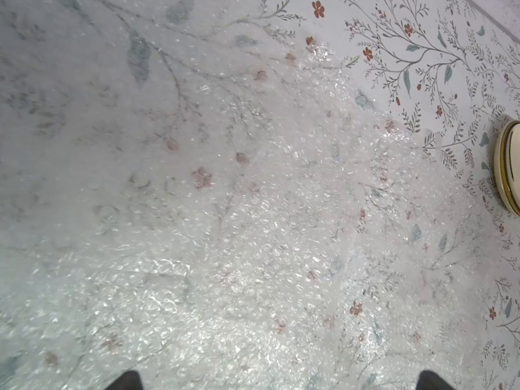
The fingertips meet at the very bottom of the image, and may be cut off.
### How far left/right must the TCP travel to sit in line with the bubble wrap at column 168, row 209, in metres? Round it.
Close to 0.08 metres to the left.

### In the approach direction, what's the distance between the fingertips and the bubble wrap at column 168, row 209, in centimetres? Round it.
The bubble wrap at column 168, row 209 is 13 centimetres ahead.

